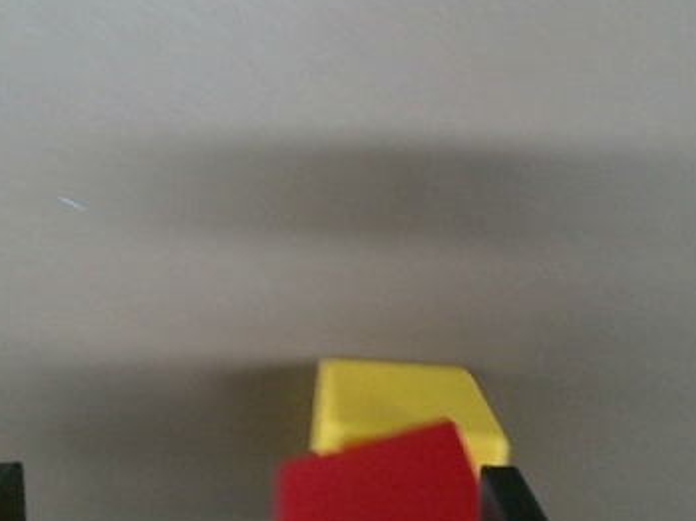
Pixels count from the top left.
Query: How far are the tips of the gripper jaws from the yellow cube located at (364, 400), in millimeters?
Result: 75 mm
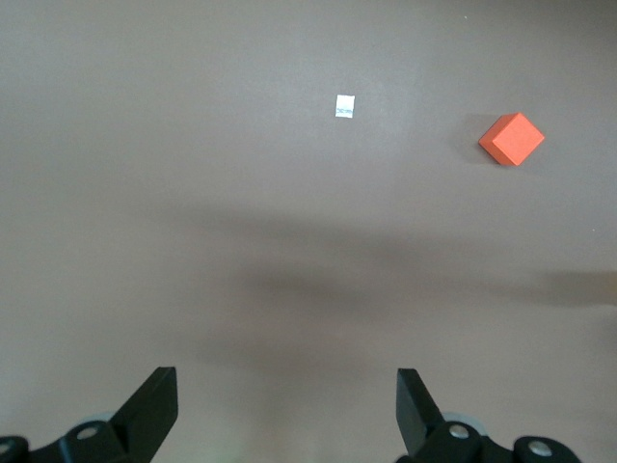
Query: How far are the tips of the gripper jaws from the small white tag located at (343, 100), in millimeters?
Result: 440 mm
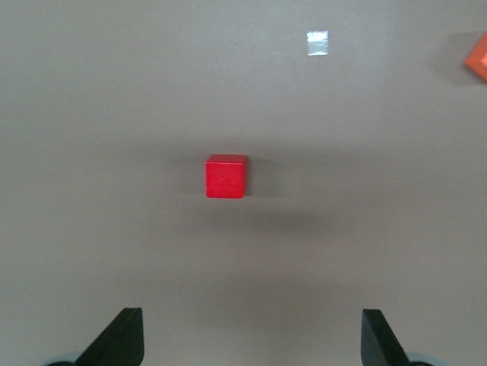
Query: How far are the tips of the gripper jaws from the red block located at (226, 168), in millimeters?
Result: 325 mm
